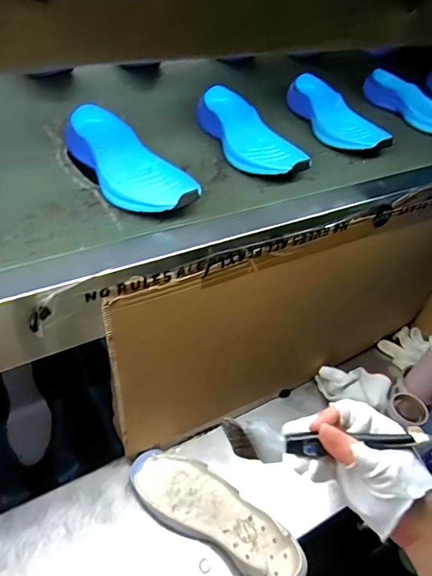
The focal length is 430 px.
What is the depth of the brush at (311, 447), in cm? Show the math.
Opposite edges: (227, 439), (431, 448)
True size parallel to the image plane ≈ 16.7 cm
Size in the image = √((431 − 227)² + (448 − 439)²) = 204 px
Distance = focal length × true size ÷ size in the image = 430 × 16.7 ÷ 204 = 35.2 cm
